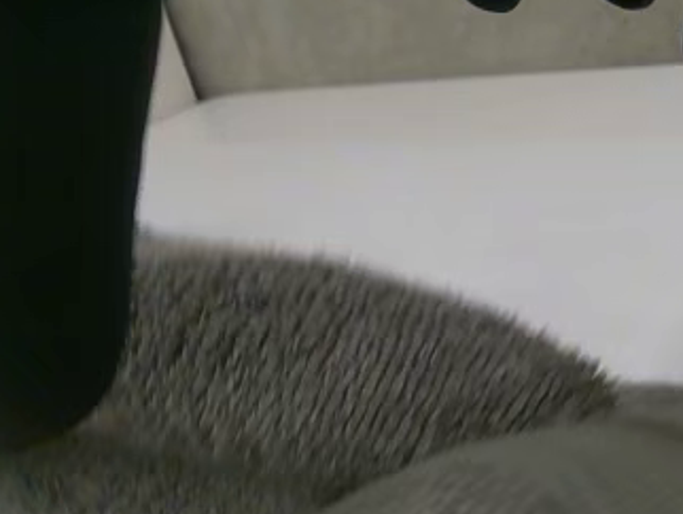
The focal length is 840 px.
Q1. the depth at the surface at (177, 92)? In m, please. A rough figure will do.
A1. 0.98 m

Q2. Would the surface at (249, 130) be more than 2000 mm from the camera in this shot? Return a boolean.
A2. False

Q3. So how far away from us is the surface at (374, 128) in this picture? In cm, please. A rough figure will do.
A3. 71 cm

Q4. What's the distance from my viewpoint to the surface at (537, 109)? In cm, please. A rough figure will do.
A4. 64 cm

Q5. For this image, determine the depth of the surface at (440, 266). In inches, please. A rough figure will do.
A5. 18 in

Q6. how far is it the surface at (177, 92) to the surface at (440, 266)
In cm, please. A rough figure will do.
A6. 59 cm

